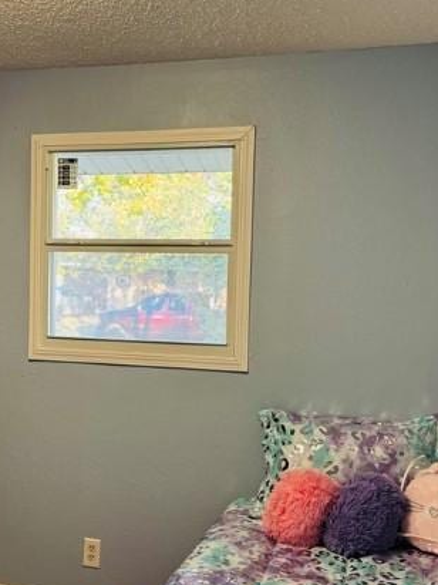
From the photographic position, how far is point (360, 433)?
304cm

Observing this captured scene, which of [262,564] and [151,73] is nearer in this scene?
[262,564]

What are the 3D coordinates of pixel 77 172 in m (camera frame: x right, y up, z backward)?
(-0.64, 0.54, -3.54)

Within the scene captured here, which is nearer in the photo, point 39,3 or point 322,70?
point 39,3

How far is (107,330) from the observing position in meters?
3.51

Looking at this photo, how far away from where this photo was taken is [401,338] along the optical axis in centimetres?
316

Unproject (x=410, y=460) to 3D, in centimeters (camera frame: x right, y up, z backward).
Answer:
(70, -62, -294)

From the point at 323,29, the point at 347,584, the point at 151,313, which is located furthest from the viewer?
the point at 151,313

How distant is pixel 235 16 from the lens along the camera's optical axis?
110 inches

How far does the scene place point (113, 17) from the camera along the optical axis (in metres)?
2.82

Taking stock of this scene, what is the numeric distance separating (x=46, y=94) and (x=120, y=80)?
357 millimetres

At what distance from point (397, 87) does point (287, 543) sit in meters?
1.78

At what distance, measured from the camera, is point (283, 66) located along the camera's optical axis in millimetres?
3268

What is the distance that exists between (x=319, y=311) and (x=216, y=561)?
1146 millimetres

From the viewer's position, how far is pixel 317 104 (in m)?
3.24

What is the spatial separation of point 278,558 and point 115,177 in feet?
5.84

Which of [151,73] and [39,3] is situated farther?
[151,73]

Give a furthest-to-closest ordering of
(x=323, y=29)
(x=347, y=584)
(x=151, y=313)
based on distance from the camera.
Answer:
(x=151, y=313), (x=323, y=29), (x=347, y=584)

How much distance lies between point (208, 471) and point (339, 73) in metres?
1.73

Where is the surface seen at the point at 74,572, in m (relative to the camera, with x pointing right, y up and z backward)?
(-0.65, -1.26, -3.50)

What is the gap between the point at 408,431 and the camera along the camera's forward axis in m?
3.02

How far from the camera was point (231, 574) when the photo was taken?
242 centimetres

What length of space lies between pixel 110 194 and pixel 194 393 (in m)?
0.96
